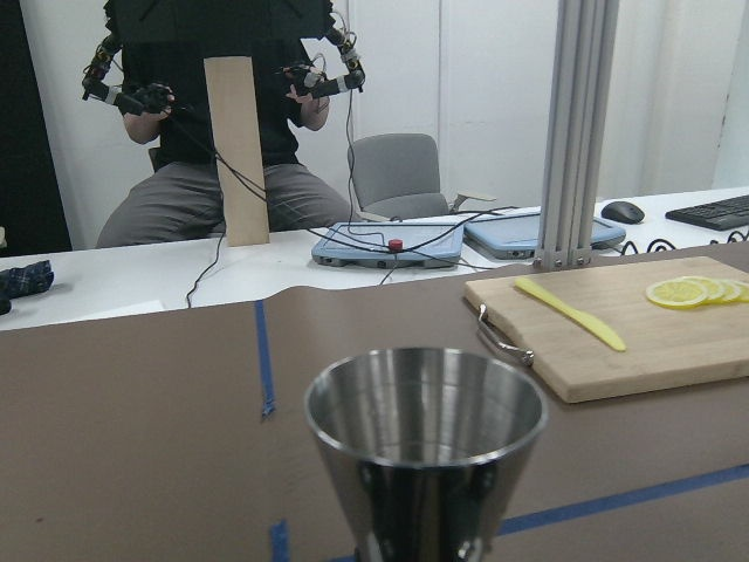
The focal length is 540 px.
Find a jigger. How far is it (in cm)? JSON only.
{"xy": [414, 497], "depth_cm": 16.5}
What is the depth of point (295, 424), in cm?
42.0
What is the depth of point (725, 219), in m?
1.234
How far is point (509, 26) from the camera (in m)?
2.527
